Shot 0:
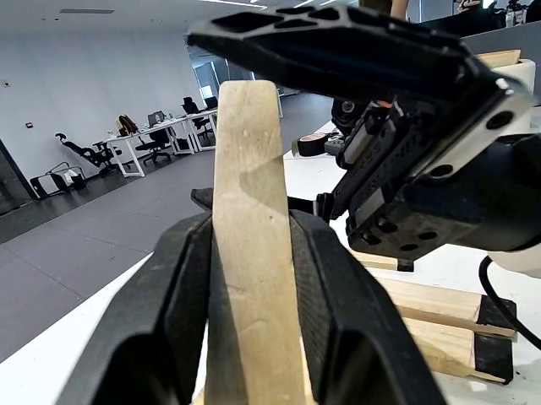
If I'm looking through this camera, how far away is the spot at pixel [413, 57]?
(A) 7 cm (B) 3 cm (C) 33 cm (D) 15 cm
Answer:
A
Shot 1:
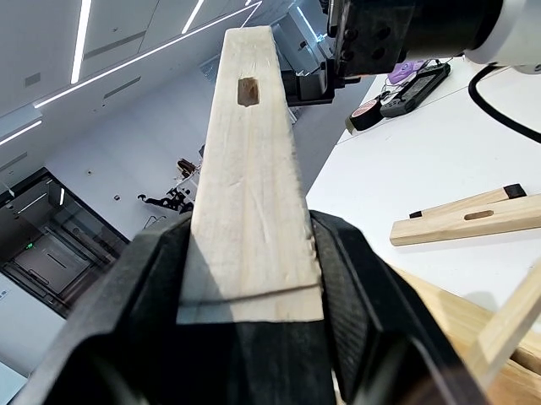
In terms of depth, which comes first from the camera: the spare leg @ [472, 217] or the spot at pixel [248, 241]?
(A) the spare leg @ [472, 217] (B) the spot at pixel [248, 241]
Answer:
B
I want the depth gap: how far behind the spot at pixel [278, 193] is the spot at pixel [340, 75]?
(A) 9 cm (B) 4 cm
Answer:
A
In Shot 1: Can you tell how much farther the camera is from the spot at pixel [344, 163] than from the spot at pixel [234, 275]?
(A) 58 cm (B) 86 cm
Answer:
A
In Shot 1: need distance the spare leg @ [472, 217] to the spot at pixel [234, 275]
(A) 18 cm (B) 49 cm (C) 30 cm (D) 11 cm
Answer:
C
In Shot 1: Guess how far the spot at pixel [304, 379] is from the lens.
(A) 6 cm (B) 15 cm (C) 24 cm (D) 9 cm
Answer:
A
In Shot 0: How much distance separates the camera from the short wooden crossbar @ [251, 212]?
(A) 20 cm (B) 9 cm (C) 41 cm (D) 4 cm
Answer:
B
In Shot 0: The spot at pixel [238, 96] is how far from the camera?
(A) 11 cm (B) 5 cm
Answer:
A
